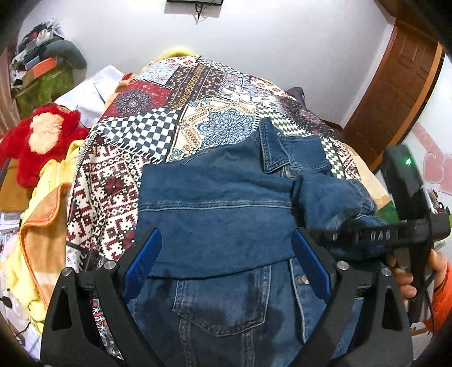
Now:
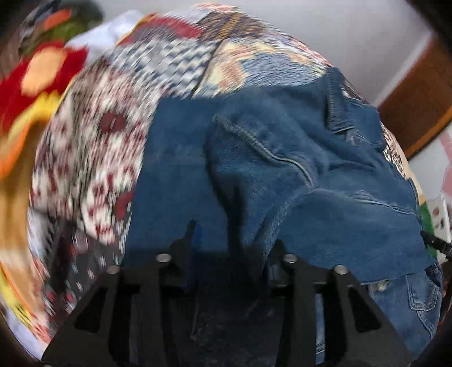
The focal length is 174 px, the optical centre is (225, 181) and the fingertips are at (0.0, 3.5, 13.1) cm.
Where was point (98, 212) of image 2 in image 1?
[113, 246]
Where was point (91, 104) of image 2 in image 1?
[97, 173]
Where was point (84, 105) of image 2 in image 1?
[92, 174]
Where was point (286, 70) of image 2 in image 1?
[233, 125]
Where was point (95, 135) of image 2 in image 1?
[103, 196]
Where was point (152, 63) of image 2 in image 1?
[134, 137]
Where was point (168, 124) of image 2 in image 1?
[151, 186]
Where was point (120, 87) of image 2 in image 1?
[115, 158]
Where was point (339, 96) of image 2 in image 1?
[272, 142]
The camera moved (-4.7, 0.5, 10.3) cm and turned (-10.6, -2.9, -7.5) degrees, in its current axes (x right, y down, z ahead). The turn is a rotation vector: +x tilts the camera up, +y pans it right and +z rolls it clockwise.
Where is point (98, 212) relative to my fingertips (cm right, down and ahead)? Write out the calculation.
Match in image 1: (113, 246)
Lens distortion: too large to triangulate
Estimated depth ~ 14.1 cm
Right of the camera ~ -12.9 cm
Down from the camera ~ 3.2 cm
Offset = (right, down, depth) - fingertips = (-12.9, 3.2, 14.1) - (0.0, 3.5, 13.1) = (-12.9, -0.3, 1.0) cm
Between the fingers? no
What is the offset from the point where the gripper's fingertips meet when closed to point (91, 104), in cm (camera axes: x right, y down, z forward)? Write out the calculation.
Match in image 1: (97, 173)
Lens distortion: too large to triangulate
Estimated depth ~ 15.4 cm
Right of the camera ~ -16.8 cm
Down from the camera ~ -9.8 cm
Offset = (right, down, depth) - fingertips = (-16.8, -9.8, 15.4) - (0.0, 3.5, 13.1) = (-16.8, -13.3, 2.3) cm
Between the fingers? no
